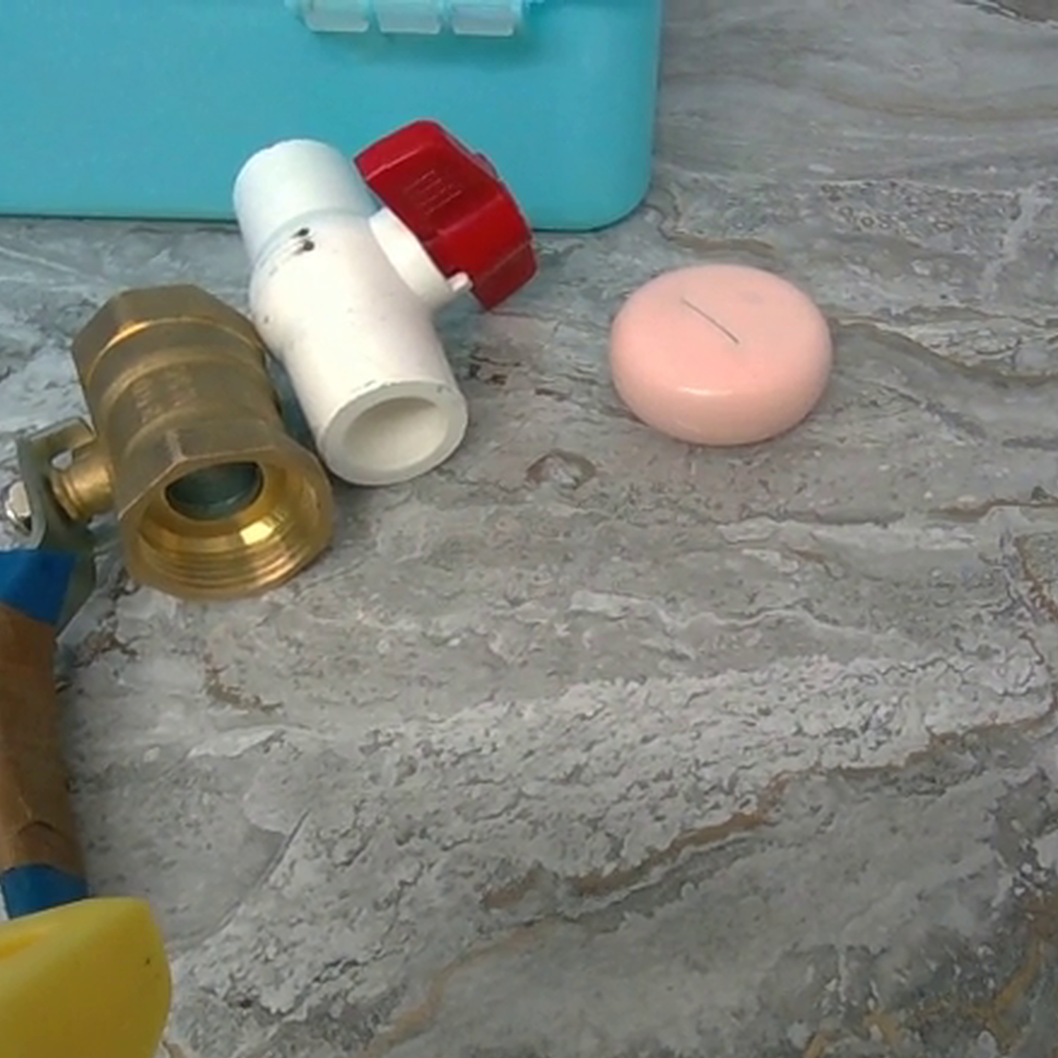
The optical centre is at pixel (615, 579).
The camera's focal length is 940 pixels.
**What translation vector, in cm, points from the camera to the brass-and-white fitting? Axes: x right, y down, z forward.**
(-7.2, -4.3, 18.7)

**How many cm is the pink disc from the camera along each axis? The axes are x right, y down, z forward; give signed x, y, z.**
(2.3, -4.8, 20.1)

